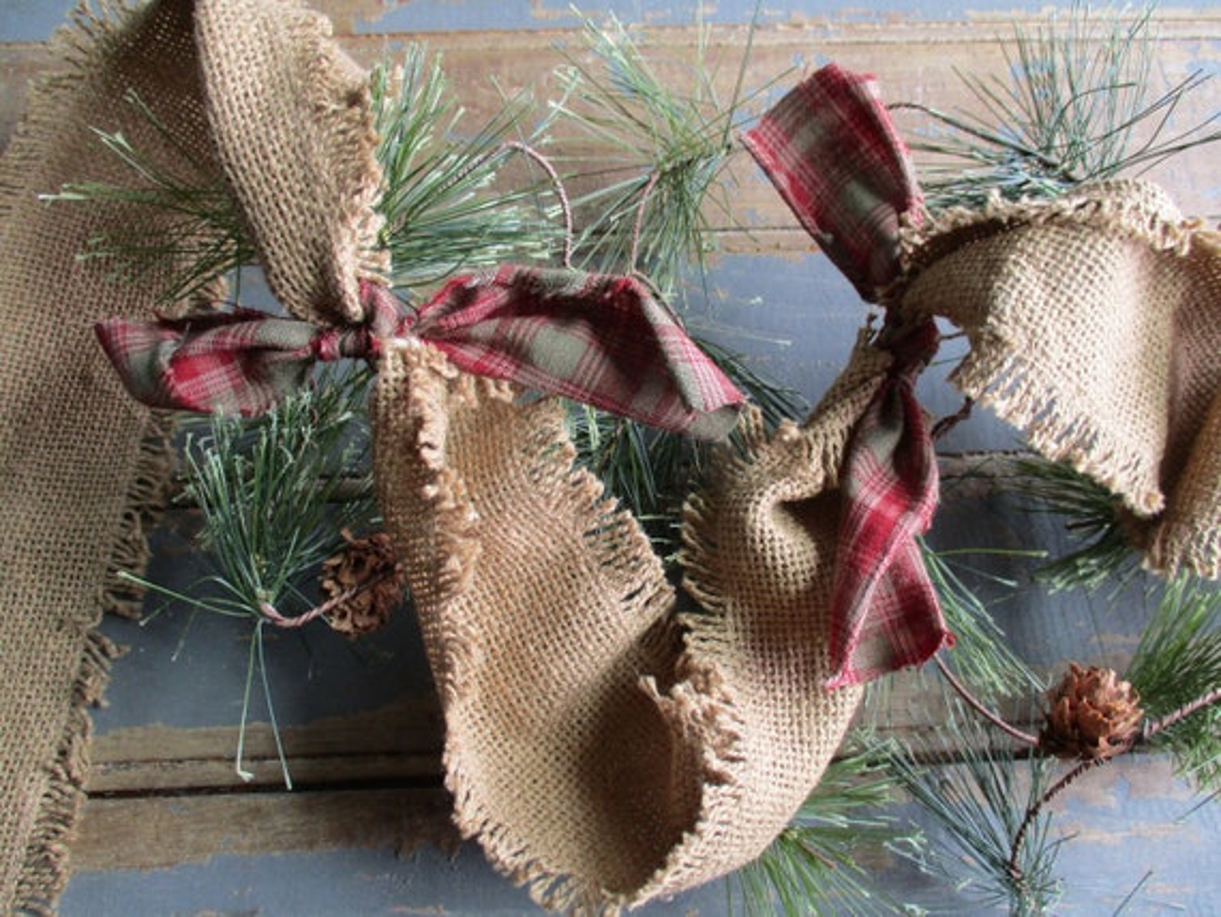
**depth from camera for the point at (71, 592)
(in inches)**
21.6

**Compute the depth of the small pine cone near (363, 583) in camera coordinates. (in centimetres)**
51.9

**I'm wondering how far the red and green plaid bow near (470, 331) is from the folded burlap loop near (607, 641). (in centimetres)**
9.6

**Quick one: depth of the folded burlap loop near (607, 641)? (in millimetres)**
505

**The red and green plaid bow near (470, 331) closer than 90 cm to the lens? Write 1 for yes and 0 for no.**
1

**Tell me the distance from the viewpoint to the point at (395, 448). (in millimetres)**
483

